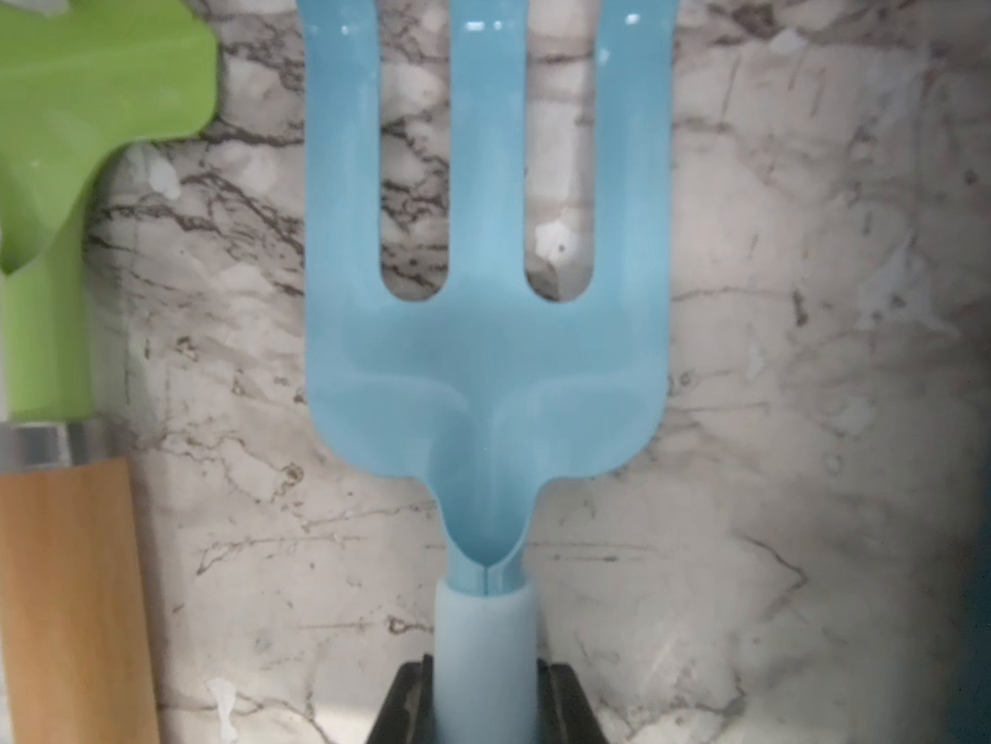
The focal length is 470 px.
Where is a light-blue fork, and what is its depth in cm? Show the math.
Pixel: (489, 354)
Endpoints: (311, 410), (664, 410)
Size in pixels = 664 - 311 = 353 px
Physical size: about 6.6 cm
Depth = focal length * physical size / size in pixels = 470 * 6.6 / 353 = 8.8 cm
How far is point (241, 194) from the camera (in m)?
0.10
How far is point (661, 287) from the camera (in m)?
0.08
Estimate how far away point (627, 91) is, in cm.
8.3
